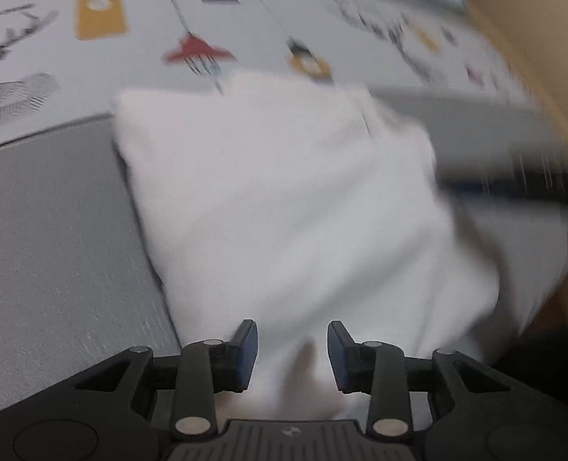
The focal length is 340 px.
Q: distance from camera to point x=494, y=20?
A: 1.073m
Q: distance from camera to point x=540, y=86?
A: 0.782m
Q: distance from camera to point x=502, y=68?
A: 0.778m
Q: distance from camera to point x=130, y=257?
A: 0.206m
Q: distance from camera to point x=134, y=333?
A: 0.187m
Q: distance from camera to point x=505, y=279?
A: 0.338m
